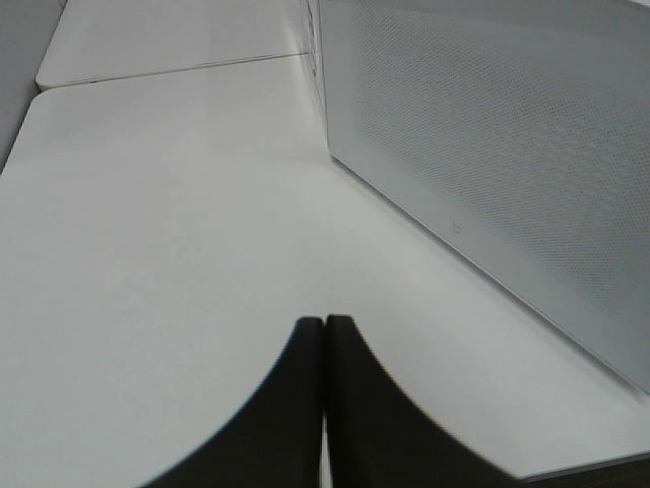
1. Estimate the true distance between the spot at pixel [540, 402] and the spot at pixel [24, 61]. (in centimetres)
Just about 72.0 centimetres.
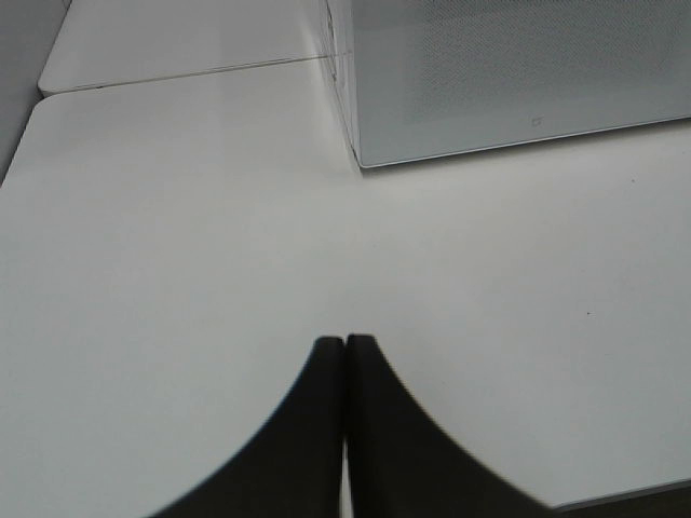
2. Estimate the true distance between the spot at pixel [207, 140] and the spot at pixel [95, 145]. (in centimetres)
Just about 12.8 centimetres.
